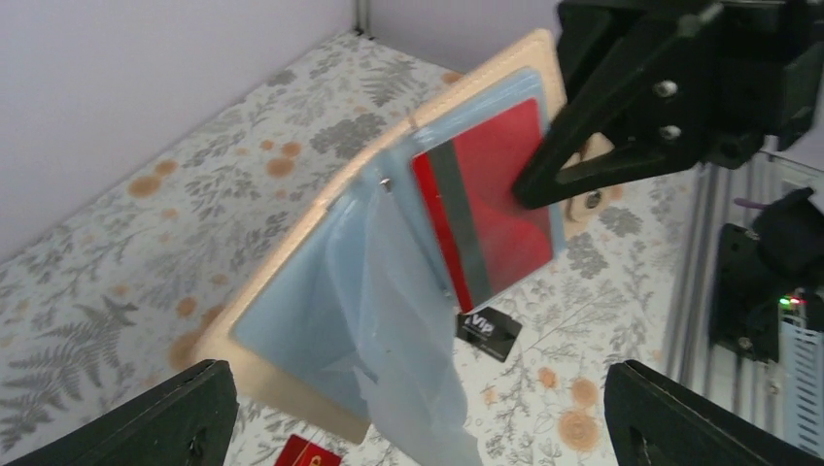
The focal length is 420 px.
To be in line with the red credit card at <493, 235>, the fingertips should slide 30 millimetres right.
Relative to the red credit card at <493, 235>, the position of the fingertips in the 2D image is lower.
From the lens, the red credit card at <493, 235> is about 177 millimetres away.
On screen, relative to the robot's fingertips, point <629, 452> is lower.
